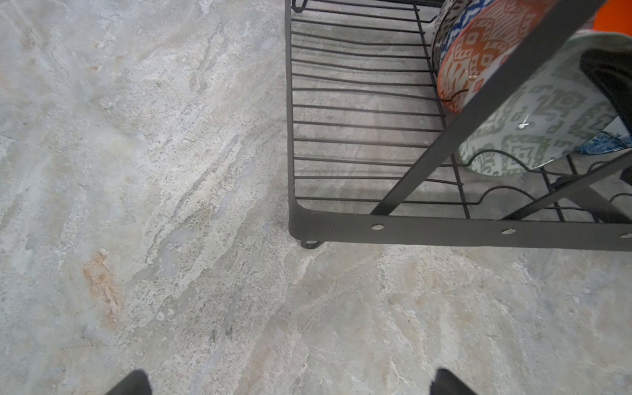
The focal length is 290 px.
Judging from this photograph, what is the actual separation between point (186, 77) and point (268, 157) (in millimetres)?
116

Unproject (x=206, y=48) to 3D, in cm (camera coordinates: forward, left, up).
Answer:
(30.4, 11.6, 14.5)

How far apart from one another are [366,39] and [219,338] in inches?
13.09

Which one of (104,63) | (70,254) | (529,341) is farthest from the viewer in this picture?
(104,63)

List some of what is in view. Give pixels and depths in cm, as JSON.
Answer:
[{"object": "orange-patterned bowl", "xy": [485, 42], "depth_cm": 25.9}, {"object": "green-patterned bowl", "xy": [532, 132], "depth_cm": 28.1}]

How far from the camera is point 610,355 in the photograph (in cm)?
25.3

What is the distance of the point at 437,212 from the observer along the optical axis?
10.85 inches

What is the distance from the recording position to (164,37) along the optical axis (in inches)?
11.80

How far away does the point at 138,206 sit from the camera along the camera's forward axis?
0.735ft

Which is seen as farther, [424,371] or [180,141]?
[180,141]

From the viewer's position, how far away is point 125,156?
23.9cm

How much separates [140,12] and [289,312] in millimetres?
330

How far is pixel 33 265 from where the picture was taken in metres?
0.192

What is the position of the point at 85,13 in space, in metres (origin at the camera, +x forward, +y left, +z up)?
(0.293, 0.241, 0.179)

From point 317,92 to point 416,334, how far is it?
230mm

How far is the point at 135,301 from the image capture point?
196mm

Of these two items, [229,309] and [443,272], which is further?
[443,272]

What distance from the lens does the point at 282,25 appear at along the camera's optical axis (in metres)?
0.338
